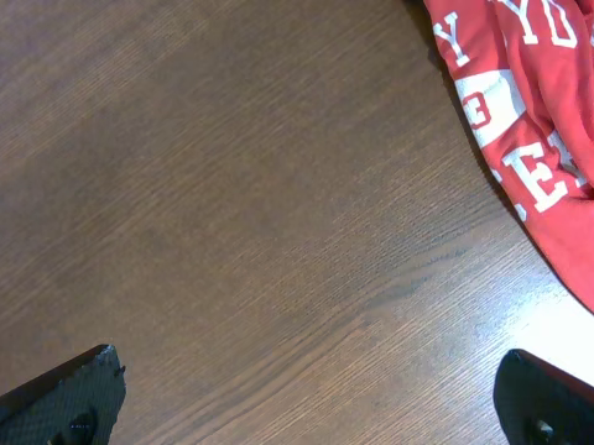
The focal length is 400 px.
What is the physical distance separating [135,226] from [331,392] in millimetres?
206

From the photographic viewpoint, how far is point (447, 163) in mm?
322

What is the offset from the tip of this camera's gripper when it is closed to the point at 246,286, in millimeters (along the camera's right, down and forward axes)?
(-42, 16, 228)

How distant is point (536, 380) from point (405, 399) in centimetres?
25.8

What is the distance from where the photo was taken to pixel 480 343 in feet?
1.02

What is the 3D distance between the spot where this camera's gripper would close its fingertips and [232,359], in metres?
0.24

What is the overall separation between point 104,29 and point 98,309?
238 millimetres

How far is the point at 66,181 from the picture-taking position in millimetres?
338

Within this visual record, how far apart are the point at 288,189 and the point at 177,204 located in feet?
0.30

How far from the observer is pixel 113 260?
0.33m

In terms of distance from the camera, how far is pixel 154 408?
32.0 centimetres

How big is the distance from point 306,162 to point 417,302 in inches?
5.62

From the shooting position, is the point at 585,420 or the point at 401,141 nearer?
the point at 585,420

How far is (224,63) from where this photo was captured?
13.30 inches

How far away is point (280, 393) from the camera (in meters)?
0.32

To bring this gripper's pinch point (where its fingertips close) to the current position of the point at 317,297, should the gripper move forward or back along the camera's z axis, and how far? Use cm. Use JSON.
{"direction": "forward", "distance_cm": 22.4}

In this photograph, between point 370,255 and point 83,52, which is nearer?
point 370,255

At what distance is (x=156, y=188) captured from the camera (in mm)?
333

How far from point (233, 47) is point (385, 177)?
0.17m

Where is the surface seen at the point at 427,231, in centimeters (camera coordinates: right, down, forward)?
(10.5, 0.7, 31.8)

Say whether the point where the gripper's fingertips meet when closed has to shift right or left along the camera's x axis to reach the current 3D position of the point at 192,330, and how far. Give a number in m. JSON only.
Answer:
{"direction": "left", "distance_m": 0.086}

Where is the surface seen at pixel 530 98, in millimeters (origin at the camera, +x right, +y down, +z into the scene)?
(176, -94, 296)

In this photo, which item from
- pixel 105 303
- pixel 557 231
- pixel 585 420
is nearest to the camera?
pixel 585 420

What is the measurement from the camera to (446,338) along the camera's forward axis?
31.1 cm

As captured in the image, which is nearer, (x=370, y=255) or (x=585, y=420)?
(x=585, y=420)

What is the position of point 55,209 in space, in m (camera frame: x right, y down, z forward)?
(-0.200, -0.011, 0.337)

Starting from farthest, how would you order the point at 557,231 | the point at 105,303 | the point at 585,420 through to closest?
the point at 105,303
the point at 557,231
the point at 585,420
